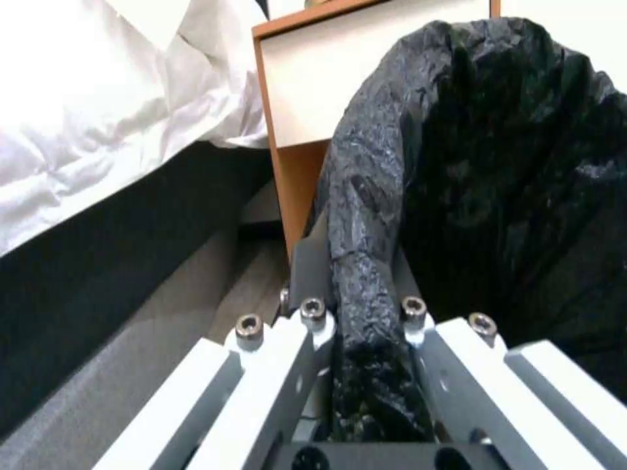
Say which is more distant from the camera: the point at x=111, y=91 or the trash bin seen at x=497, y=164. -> point at x=111, y=91
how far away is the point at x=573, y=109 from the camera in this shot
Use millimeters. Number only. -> 164
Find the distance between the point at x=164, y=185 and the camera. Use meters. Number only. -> 0.45
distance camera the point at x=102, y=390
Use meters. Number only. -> 0.37
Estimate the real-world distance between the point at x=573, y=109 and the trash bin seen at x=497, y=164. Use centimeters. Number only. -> 4
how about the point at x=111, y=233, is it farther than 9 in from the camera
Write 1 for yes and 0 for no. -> 1
